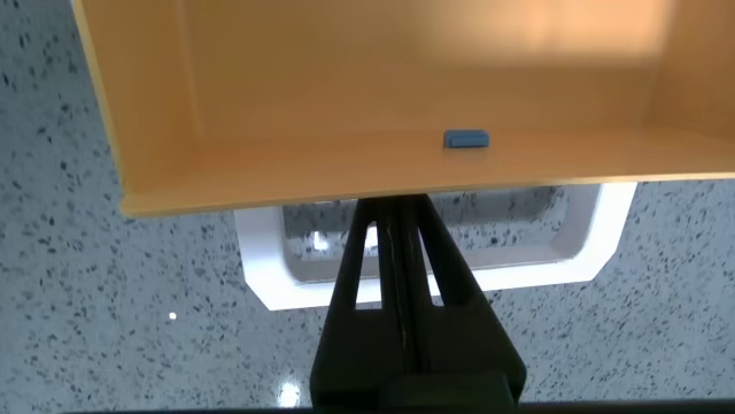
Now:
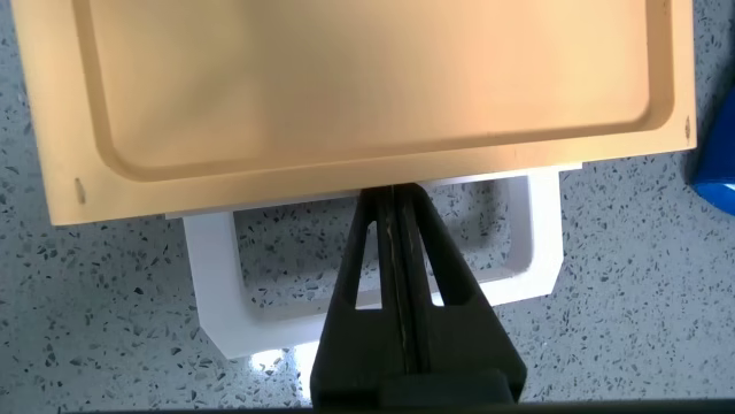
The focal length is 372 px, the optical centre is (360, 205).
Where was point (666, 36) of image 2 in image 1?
out of view
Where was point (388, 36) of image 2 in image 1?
out of view
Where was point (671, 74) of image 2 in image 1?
out of view
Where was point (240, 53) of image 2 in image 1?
out of view
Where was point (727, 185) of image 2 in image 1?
out of view
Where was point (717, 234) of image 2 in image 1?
out of view
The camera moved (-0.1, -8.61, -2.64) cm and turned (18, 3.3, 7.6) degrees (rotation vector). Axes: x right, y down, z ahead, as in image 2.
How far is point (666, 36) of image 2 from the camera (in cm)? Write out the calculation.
Same point in image 1: out of view, so can't triangulate
Estimated depth ≈ 12.2 cm
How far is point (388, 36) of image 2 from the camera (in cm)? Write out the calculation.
Same point in image 1: out of view, so can't triangulate
Estimated depth ≈ 10.4 cm
